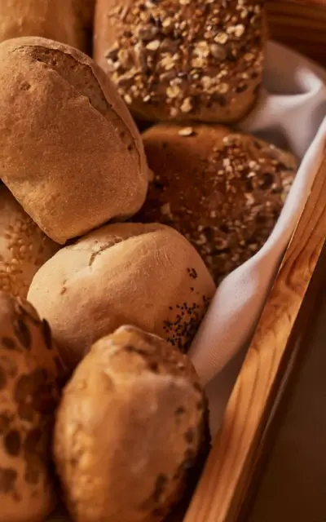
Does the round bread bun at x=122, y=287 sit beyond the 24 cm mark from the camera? Yes
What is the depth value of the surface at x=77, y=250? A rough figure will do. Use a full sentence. From where the picture was taken, the surface at x=77, y=250 is about 48 cm away.
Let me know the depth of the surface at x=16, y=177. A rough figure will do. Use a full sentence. In this image, the depth of the surface at x=16, y=177 is roughly 48 cm.
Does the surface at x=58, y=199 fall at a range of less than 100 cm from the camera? Yes
